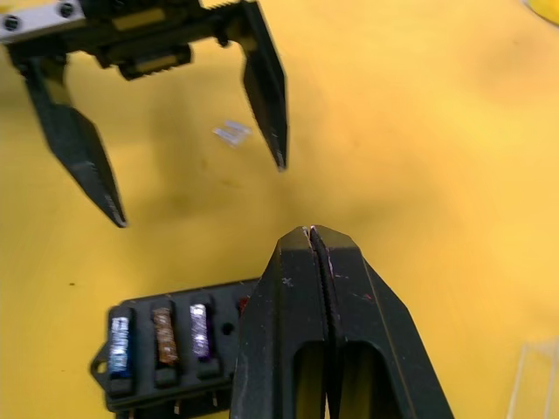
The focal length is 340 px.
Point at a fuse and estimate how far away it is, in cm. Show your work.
Location: (168, 357)
Edge pixels: (161, 308), (169, 365)
Span in pixels = sqrt((169 - 161)^2 + (365 - 308)^2) = 58 px
True span: about 2.1 cm
Depth = focal length * true span / span in pixels = 340 * 2.1 / 58 = 12.3 cm
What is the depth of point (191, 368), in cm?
12.4
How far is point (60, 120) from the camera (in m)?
0.137
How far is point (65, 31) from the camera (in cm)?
13.5
